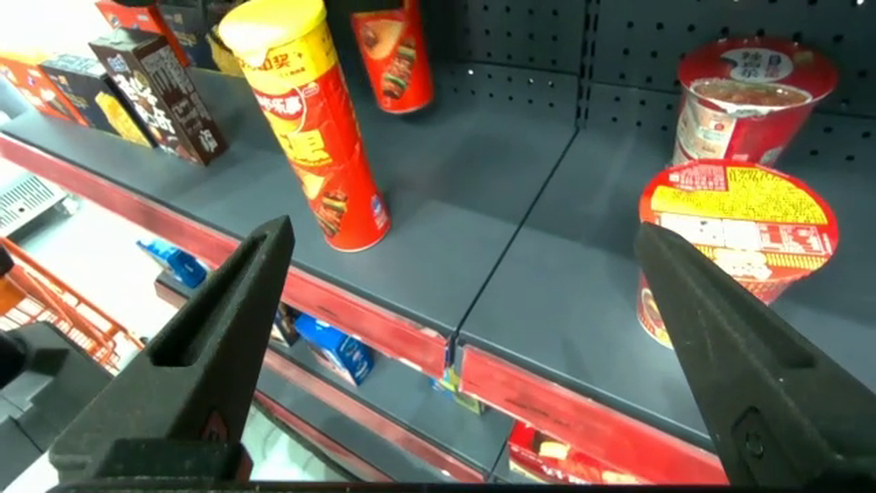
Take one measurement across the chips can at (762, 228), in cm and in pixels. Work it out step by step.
Real size ≈ 9.3 cm
Edge pixels: (672, 168), (819, 266)
Size in pixels = √((819 − 672)² + (266 − 168)²) = 177 px
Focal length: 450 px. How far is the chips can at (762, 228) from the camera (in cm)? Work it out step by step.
Distance from the camera = focal length × real size / size in pixels = 450 × 9.3 / 177 = 23.6 cm
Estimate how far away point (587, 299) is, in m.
0.354
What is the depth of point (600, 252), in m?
0.382
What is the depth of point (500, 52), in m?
0.490
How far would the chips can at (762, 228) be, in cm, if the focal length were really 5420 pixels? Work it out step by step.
Distance from the camera = focal length × real size / size in pixels = 5420 × 9.3 / 177 = 284.8 cm
